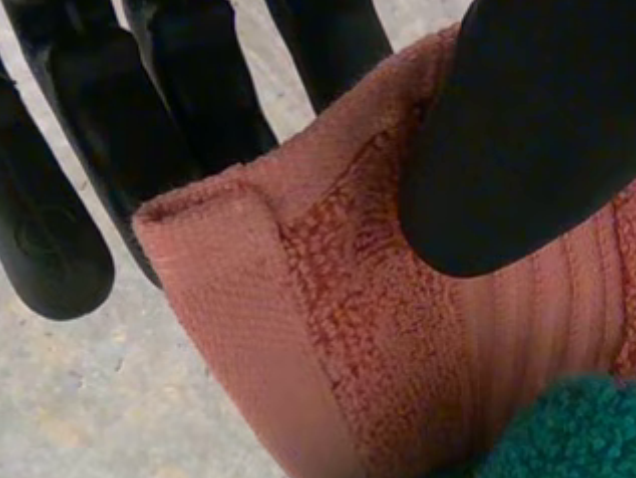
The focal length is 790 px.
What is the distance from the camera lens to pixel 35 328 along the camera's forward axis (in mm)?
554

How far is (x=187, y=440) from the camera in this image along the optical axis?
57.3cm

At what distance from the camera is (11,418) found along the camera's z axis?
1.787 ft

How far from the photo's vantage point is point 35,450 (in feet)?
1.795

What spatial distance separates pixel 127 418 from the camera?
0.564 m

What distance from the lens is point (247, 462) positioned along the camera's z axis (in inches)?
22.95

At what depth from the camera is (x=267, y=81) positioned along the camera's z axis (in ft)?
1.998
